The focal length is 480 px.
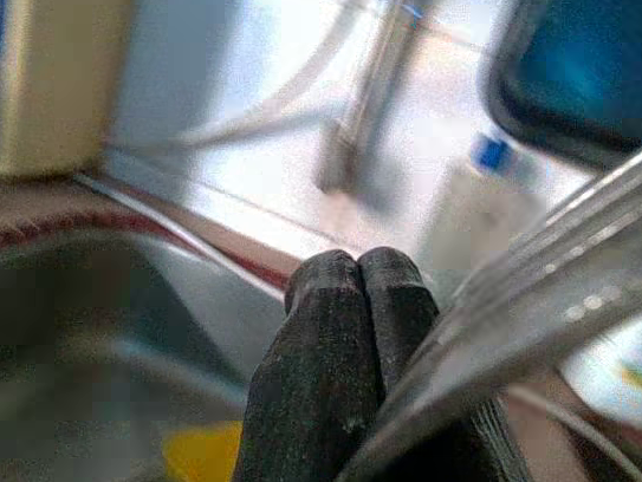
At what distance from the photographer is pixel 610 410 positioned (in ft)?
1.466

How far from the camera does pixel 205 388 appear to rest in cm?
50.3

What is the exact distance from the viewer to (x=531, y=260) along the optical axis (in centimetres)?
6.7

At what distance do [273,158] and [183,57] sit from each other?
15.5 cm

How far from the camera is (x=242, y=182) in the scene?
557 mm

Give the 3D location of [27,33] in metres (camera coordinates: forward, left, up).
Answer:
(0.392, 0.243, 0.172)

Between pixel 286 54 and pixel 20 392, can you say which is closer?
pixel 20 392

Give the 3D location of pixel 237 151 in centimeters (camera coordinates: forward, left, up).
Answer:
(55.0, 9.7, 10.4)

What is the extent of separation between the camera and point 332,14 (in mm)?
499

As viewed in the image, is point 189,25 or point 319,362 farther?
point 189,25

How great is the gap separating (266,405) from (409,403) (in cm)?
2.0

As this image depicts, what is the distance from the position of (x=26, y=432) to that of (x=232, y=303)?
0.208 meters

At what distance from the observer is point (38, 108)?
431mm

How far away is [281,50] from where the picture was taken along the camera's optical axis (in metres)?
0.516

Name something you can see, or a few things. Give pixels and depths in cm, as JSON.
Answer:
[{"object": "shiny metal strip", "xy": [568, 274], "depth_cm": 5.9}]

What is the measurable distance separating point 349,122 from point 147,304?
288mm

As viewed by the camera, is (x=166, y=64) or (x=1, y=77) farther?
(x=166, y=64)

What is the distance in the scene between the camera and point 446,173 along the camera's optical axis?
0.506m
